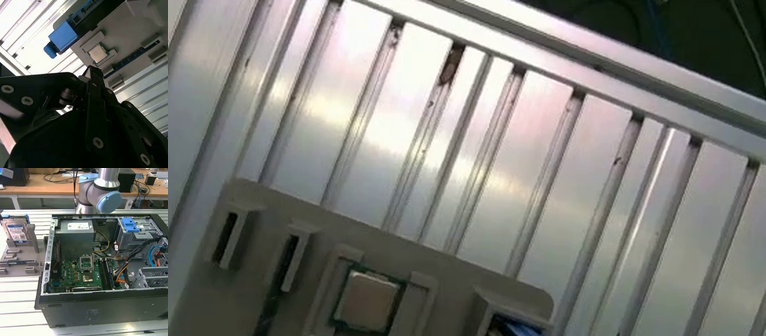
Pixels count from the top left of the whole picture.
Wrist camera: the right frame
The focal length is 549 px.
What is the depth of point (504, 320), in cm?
29.3
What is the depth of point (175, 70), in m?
0.329
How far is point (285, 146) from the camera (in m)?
0.331
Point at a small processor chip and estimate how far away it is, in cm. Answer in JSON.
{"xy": [367, 302], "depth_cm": 31.3}
